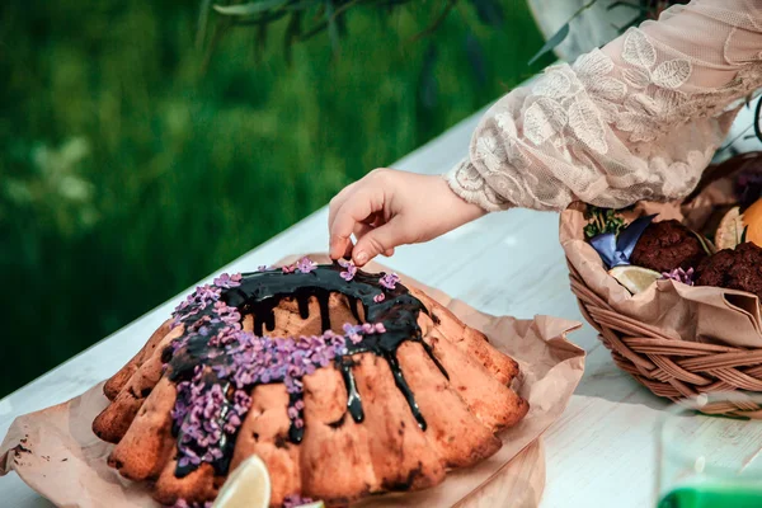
need width of the chocolate muffin at (667, 248)
(in cm) Format: JSON -> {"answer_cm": 6}
Range to the lime slice at (634, 277) in cm? Format: JSON -> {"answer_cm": 109}
Please give distance of the blue ribbon at (620, 243) from the lime slice at (634, 277). (in cm) Format: JSON -> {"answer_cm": 4}
